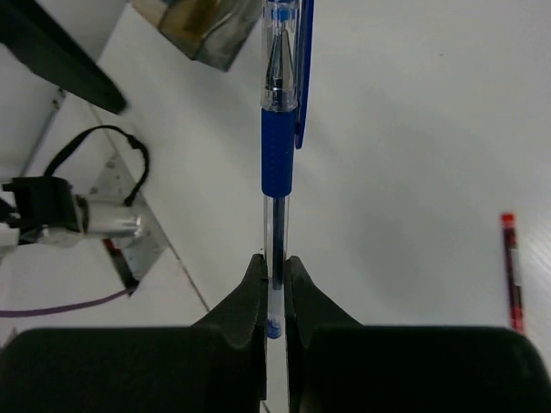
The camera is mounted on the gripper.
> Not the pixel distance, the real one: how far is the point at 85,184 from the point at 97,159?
54 mm
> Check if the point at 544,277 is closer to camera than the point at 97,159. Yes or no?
yes
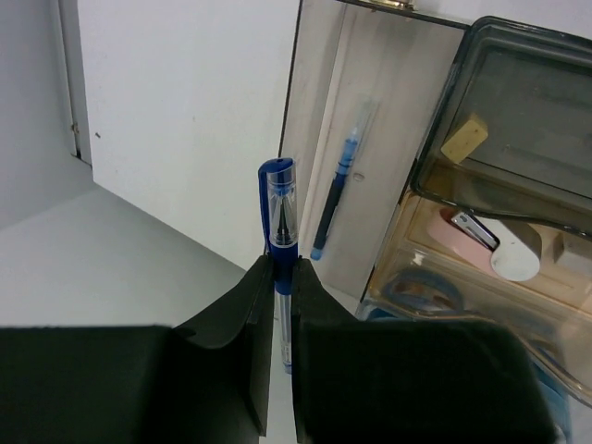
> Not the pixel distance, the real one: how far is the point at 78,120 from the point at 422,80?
381 mm
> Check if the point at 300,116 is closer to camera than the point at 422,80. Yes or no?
no
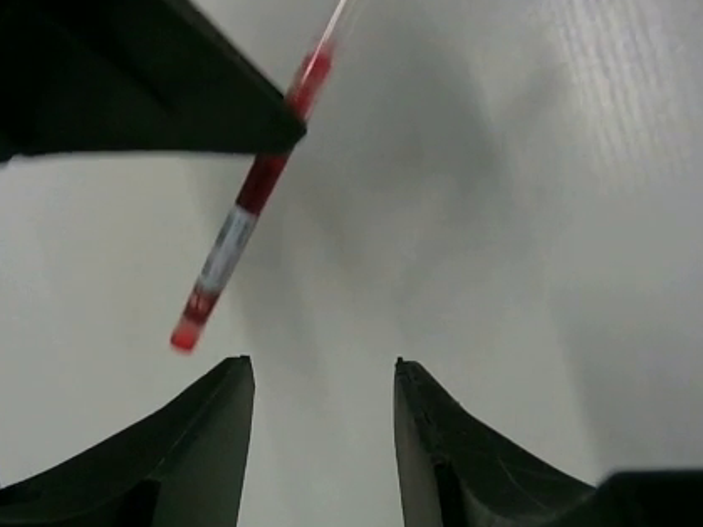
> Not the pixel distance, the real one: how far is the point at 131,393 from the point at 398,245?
243 mm
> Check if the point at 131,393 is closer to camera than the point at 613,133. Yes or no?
no
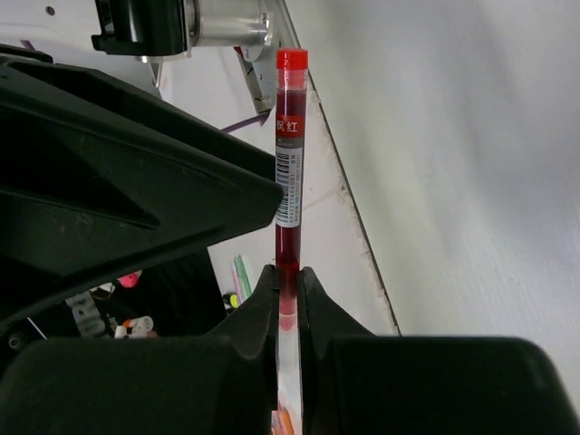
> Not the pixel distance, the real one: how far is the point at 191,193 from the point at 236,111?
452 mm
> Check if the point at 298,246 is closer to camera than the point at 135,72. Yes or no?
yes
